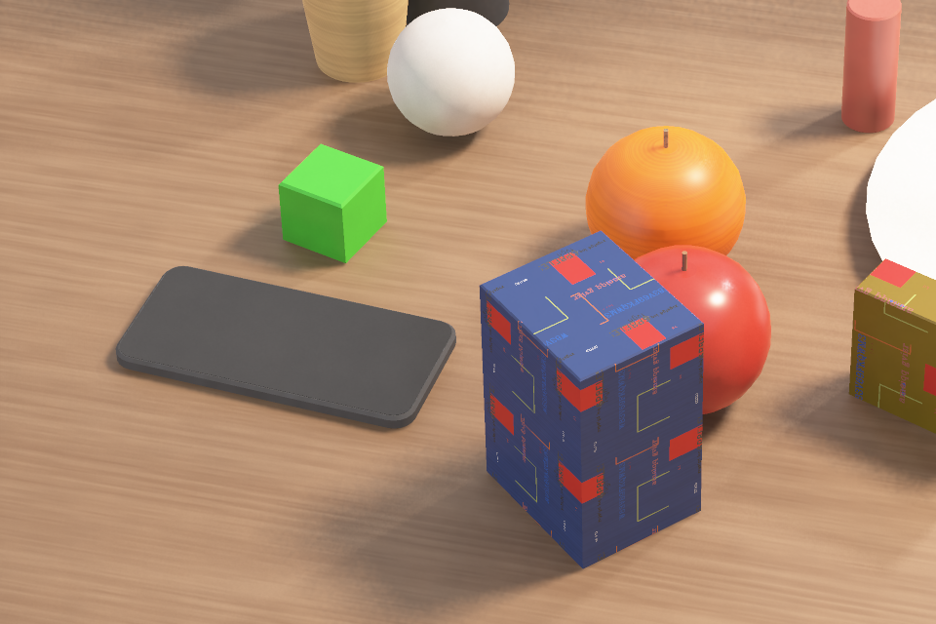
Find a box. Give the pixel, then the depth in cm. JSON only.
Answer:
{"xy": [593, 397], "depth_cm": 149.5}

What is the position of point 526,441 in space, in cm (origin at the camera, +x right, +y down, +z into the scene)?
(2.6, 5.9, 155.8)

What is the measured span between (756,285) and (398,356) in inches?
7.05

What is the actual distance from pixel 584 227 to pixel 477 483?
0.636 feet

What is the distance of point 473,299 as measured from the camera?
1705 mm

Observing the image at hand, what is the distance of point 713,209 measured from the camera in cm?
166.6

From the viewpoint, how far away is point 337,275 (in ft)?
5.652

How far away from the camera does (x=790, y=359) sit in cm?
166.4

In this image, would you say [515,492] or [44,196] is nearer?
[515,492]

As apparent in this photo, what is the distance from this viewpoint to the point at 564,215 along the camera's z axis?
175.3 centimetres

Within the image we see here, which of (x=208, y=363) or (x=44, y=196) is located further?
(x=44, y=196)

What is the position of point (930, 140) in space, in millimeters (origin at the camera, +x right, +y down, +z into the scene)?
(238, -88, 1768)

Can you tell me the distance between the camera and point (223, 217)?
1.760 meters

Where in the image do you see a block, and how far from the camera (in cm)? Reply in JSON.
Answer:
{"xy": [332, 203], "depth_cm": 170.7}

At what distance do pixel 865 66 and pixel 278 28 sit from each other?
0.331 metres

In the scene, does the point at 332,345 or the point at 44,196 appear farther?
the point at 44,196

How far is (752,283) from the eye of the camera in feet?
5.284

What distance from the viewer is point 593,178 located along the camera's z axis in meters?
1.690

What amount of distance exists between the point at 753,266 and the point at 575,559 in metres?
0.226
